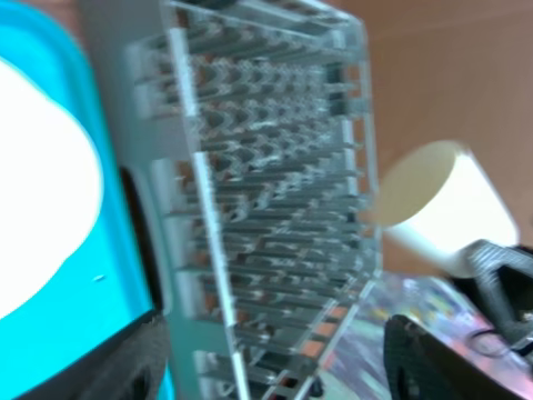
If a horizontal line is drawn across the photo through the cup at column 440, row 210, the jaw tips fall below it.
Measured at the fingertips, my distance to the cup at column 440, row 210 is 17.4 centimetres.
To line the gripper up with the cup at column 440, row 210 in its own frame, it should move 10.5 centimetres right and 3.5 centimetres down.
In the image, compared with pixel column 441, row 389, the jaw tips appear higher.
